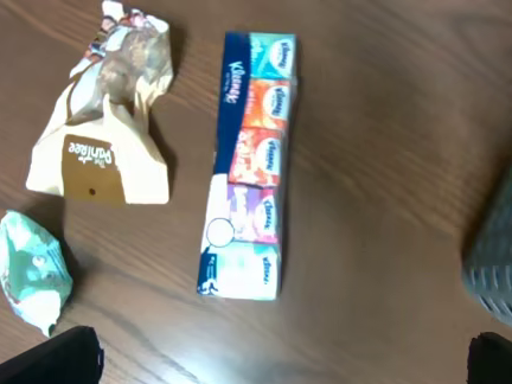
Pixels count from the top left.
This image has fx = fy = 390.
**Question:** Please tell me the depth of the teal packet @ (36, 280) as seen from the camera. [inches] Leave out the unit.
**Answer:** 14.1

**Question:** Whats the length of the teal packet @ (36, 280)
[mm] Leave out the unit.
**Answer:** 113

